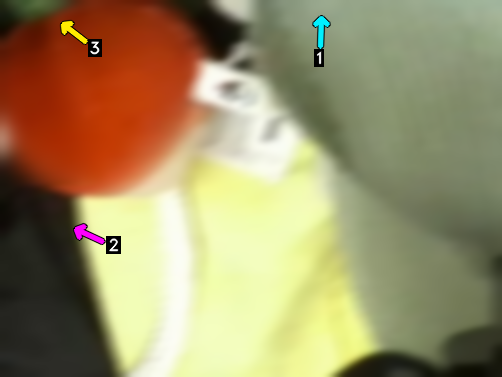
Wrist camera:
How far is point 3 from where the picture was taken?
0.32 metres
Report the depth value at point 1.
0.15 metres
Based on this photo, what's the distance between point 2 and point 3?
0.13 metres
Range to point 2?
0.42 metres
